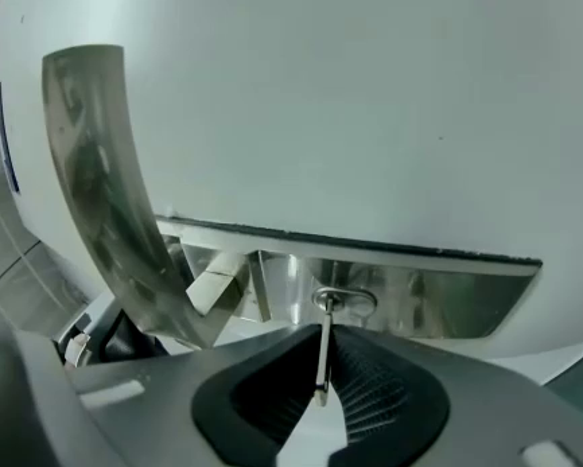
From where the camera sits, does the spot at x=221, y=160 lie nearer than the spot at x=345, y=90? No
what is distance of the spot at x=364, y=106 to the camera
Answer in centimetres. 7.9 cm
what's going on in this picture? it's a close-up of a white surface with shiny metal hardware on it, with a thin metal key-like piece and dark gripper parts at the bottom.
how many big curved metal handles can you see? there's just one.
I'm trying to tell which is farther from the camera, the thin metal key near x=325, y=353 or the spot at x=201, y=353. The thin metal key near x=325, y=353
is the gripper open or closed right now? it looks closed on a thin metal piece.
